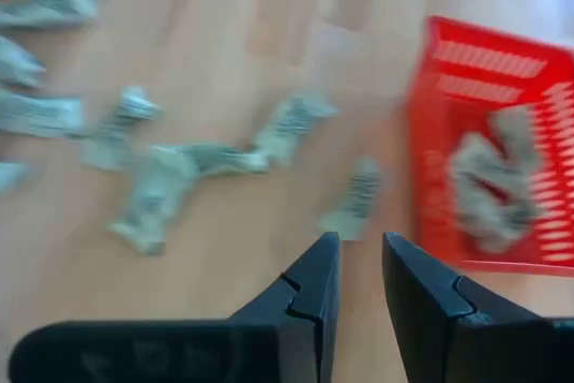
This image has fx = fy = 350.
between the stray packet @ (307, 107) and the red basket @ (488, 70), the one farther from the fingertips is the red basket.
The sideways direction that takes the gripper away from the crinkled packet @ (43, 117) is right.
